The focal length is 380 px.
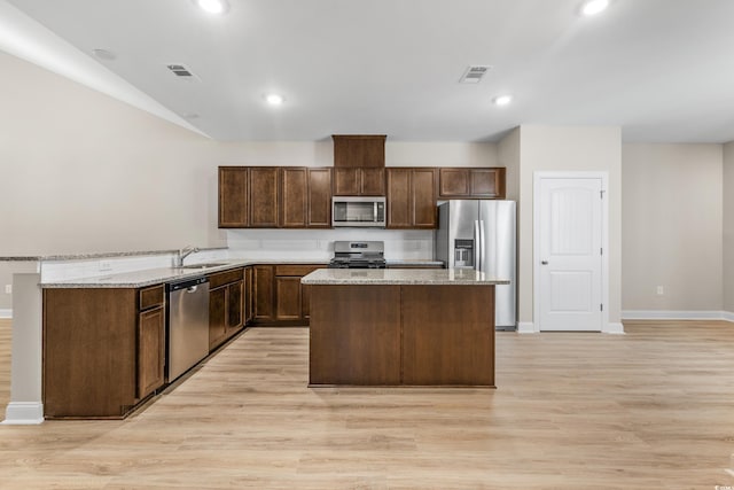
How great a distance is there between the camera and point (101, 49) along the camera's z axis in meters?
2.95

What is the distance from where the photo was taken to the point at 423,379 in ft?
9.84

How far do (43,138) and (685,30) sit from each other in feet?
25.2

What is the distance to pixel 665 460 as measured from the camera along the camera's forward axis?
199 centimetres

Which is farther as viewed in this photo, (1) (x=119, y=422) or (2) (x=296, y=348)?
(2) (x=296, y=348)

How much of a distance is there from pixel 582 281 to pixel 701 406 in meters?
2.35

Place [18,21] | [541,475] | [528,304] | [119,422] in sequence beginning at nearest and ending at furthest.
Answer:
[541,475], [119,422], [18,21], [528,304]

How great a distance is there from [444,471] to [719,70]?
4.00 m

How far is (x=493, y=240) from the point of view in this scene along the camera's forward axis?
4.89 m

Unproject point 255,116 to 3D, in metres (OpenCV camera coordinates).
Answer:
(-1.36, -1.56, 4.55)

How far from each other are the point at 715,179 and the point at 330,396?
659 centimetres

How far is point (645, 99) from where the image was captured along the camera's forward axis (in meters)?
3.93

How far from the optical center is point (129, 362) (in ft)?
8.09

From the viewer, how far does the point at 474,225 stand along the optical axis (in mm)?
4883

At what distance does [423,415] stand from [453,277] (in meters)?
1.07

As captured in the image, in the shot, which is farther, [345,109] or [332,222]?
[332,222]

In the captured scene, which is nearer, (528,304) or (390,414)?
(390,414)

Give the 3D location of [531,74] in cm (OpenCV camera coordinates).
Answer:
(147, -153, 335)

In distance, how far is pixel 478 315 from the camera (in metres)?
3.02

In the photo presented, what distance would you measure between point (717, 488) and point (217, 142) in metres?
6.16

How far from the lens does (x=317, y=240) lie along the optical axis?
5.73 meters

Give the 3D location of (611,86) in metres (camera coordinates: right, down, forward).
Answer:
(2.35, -1.52, 3.61)

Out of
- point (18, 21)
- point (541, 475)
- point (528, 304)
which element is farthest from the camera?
point (528, 304)
